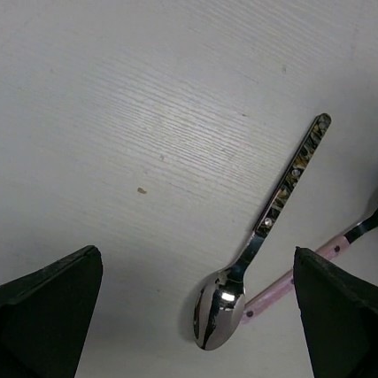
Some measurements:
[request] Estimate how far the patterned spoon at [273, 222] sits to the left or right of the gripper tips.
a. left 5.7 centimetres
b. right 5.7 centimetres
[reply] b
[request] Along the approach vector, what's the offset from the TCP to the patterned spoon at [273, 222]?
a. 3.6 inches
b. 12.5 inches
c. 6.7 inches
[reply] a
